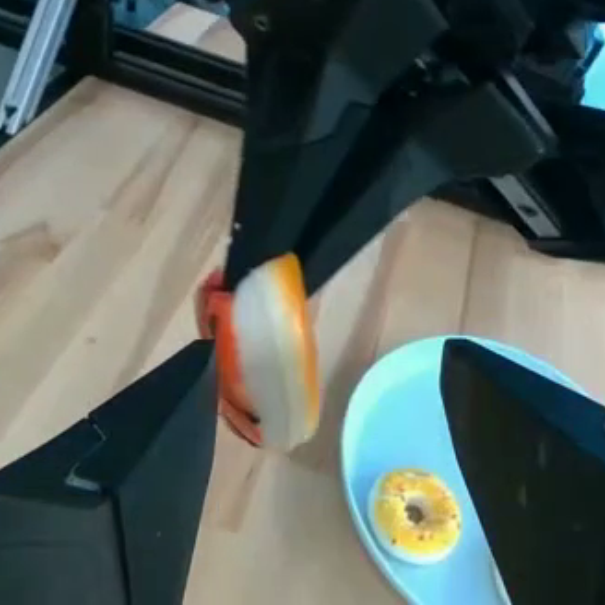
The distance separating the light-blue plate at (408, 417) from the fingertips is 27.3cm.
The distance separating the yellow mini at (414, 511) from the fingertips is 24.1cm.
